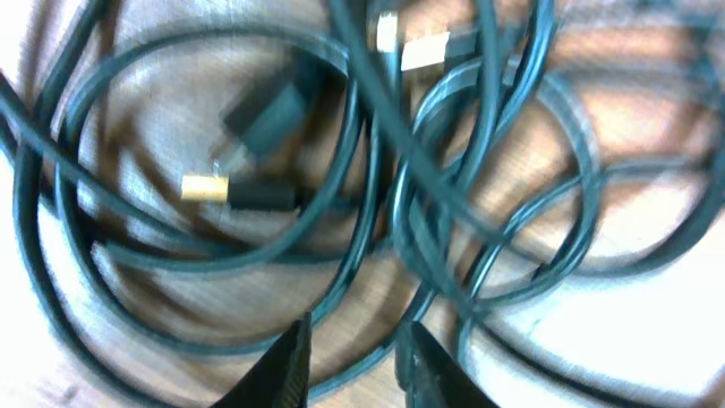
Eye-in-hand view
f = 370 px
Distance, the spot at pixel (352, 214) to the spot at pixel (127, 109)? (in inches) Answer: 3.1 in
How far is it from the spot at pixel (254, 197) over to the spot at pixel (365, 356)? (in inches) Answer: 2.5 in
Tell me if the spot at pixel (597, 367) is beyond 9 in from the camera. Answer: nope
Can you tell how far the spot at pixel (365, 356) is from the camera? (in inches) Answer: 4.8 in
